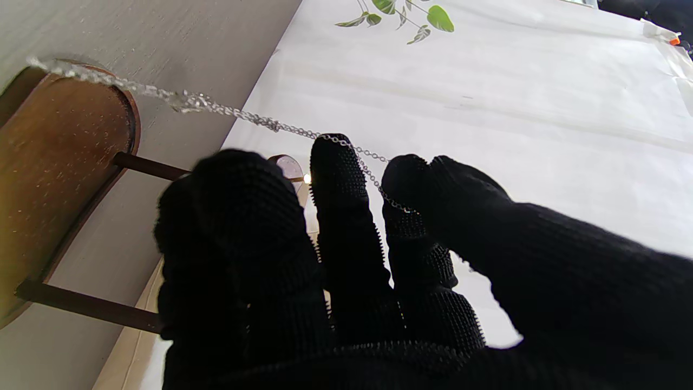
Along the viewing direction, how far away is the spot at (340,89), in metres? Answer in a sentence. The spot at (340,89) appears at a camera distance of 0.643 meters.
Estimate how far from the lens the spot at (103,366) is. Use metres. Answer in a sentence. The camera is separated from the spot at (103,366) by 0.381 meters.
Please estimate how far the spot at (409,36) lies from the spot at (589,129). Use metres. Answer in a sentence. Taking depth into account, the spot at (409,36) and the spot at (589,129) are 0.466 meters apart.
